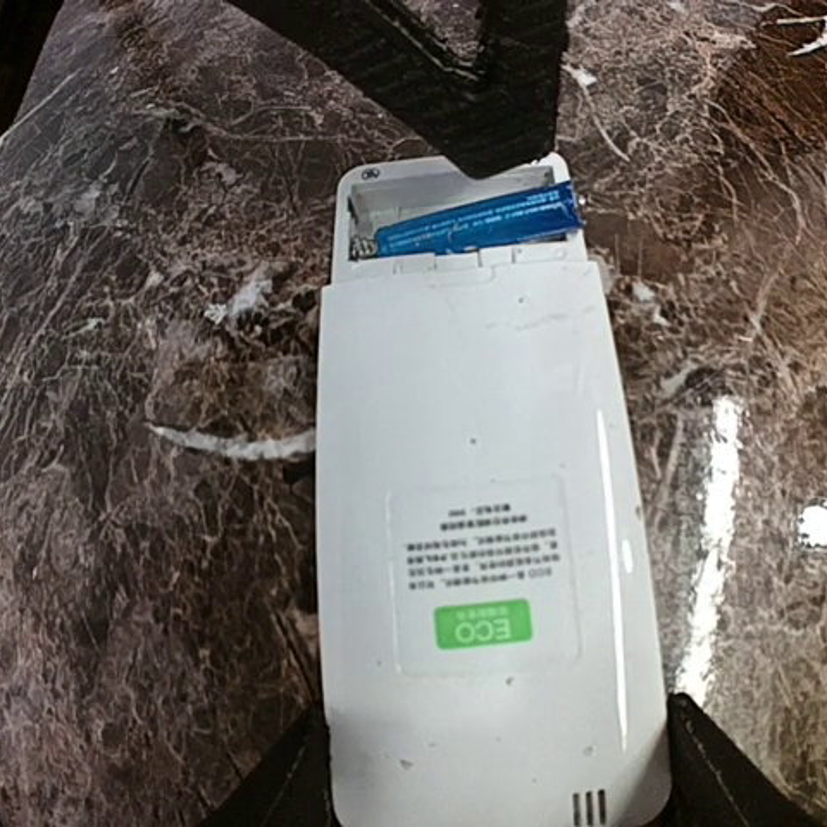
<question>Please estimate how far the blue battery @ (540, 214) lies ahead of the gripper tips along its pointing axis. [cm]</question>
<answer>About 5.5cm, forward only.</answer>
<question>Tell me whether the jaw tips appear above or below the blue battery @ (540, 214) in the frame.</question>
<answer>The jaw tips appear below the blue battery @ (540, 214) in the frame.</answer>
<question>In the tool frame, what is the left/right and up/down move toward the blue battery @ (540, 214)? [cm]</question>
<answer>Move 0.7cm right and 7.8cm up.</answer>
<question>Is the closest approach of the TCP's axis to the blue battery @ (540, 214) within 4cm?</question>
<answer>No.</answer>
